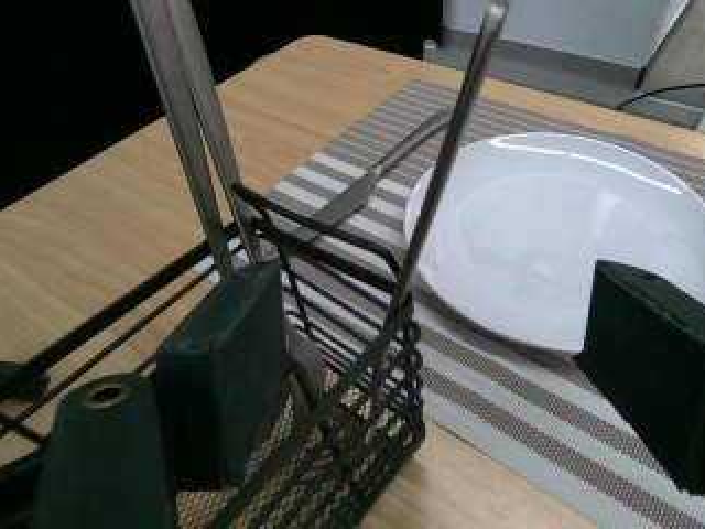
Does the spot at pixel (155, 270) lie beyond 63 centimeters of the camera? Return JSON.
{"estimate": false}
depth from camera for the spot at pixel (369, 82)
(in centimetres) No need to be exact. Return JSON.
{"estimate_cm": 50}
Distance from camera to the spot at pixel (666, 505): does it exceed 11 centimeters? Return JSON.
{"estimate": true}
Estimate the distance between the camera and the spot at pixel (611, 353). (in centimetres) No need to be exact. Return JSON.
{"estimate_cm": 9}
Depth to the spot at pixel (582, 67), please. (in centimetres) No need to be exact. Return JSON.
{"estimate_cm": 163}
For this image, determine the depth of the spot at pixel (549, 316). (in centimetres) No need to be exact. Return JSON.
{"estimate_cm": 27}
Depth estimate for the spot at pixel (117, 188), please. (in centimetres) No need to be exact. Return JSON.
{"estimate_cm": 42}
